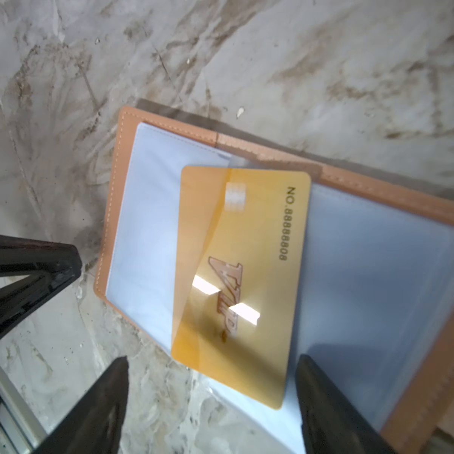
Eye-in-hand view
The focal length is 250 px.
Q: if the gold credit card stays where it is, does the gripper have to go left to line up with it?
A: no
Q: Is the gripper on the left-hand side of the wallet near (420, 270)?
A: yes
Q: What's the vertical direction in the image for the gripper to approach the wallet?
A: up
